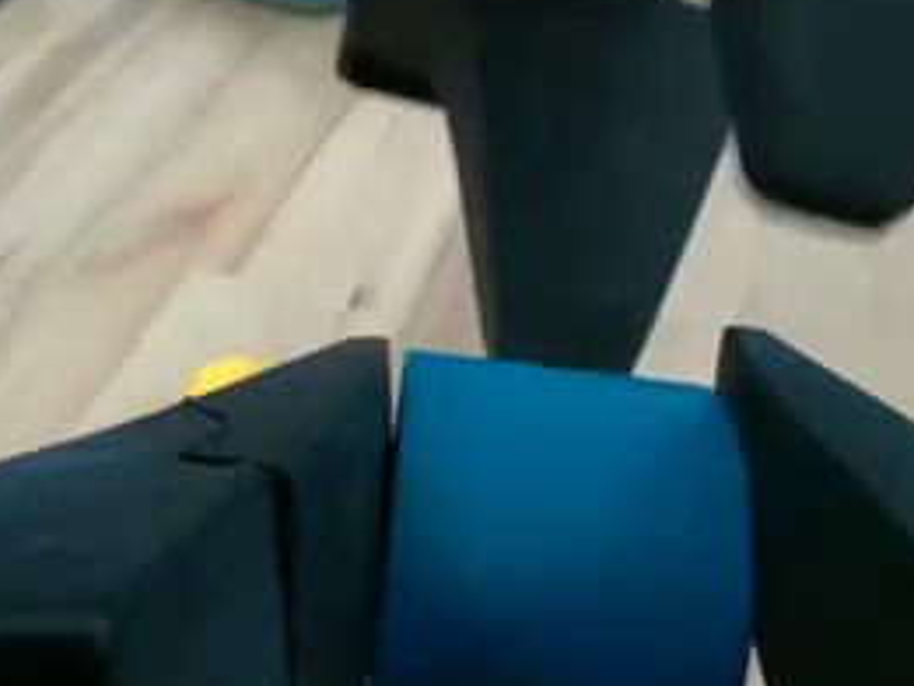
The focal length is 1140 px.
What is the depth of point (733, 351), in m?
0.103
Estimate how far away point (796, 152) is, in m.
0.074
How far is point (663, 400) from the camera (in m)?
0.098
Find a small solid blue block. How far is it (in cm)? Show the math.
Location: (565, 572)
Edges: (391, 563), (746, 601)
Size in the image = √((746 - 391)² + (601 - 563)²) = 357 px
Physical size ≈ 2.8 cm
Distance from the camera = focal length · physical size / size in the image = 1140 · 2.8 / 357 = 8.9 cm
